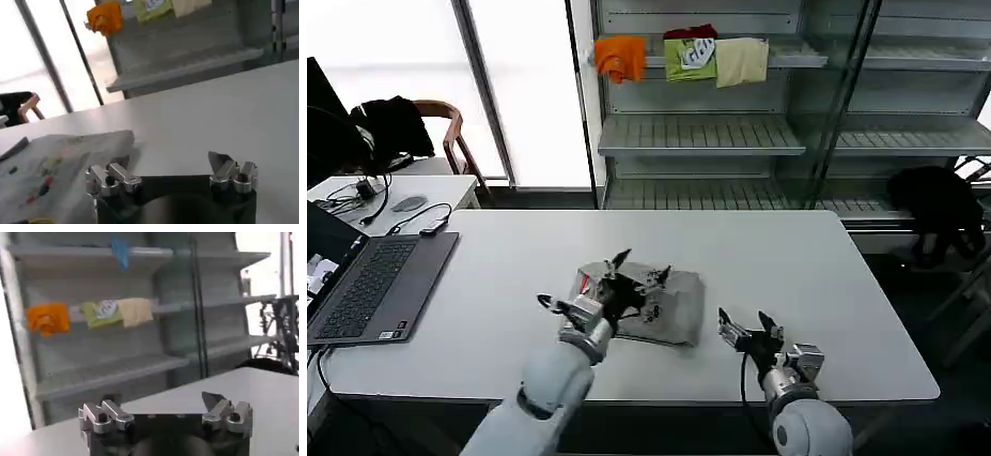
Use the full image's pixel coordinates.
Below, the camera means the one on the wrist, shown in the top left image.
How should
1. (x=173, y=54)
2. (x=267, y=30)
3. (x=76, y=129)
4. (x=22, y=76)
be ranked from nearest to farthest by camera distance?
(x=76, y=129) → (x=267, y=30) → (x=173, y=54) → (x=22, y=76)

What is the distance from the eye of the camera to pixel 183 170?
26.9 cm

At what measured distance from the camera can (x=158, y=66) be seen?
135.6 cm

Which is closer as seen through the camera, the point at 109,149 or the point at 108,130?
the point at 109,149

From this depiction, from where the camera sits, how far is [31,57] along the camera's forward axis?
1936mm

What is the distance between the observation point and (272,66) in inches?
21.75

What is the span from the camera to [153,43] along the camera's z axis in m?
1.462

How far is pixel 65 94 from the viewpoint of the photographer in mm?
2001

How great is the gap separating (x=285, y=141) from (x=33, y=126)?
2.331ft

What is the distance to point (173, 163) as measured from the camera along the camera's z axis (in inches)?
11.46

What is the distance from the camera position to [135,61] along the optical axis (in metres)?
1.530

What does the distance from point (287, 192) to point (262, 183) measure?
2.5 centimetres

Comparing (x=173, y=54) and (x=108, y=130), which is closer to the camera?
(x=108, y=130)

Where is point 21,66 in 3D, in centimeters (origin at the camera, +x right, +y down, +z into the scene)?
(-119.7, -42.5, 198.5)

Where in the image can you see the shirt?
(47,173)

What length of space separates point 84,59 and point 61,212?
955 millimetres

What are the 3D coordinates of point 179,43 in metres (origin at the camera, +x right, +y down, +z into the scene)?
(0.220, -0.489, 1.437)

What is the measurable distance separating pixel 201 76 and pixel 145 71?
420 millimetres
